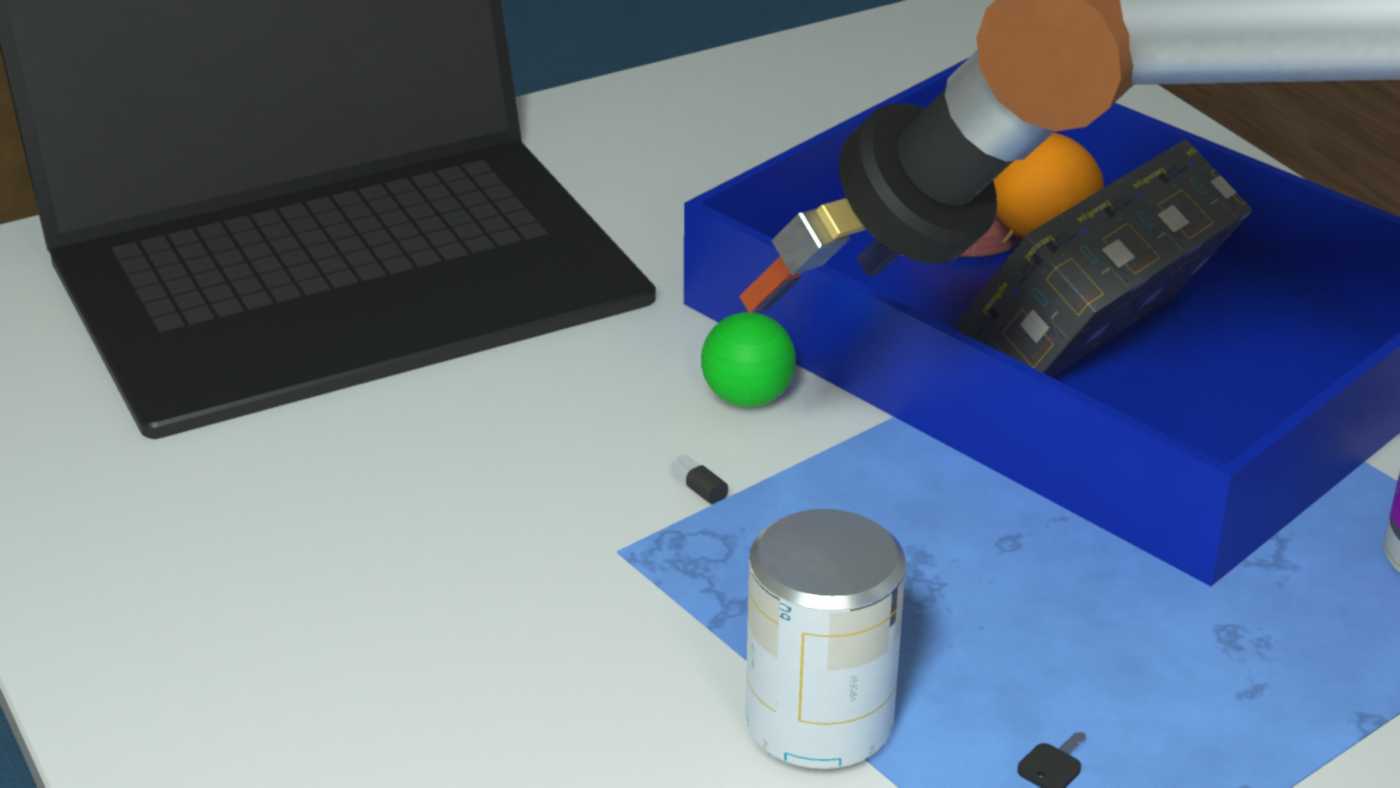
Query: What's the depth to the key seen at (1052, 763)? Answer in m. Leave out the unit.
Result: 1.10
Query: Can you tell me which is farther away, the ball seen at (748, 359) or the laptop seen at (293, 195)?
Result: laptop
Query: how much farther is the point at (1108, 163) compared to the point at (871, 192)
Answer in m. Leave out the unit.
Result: 0.46
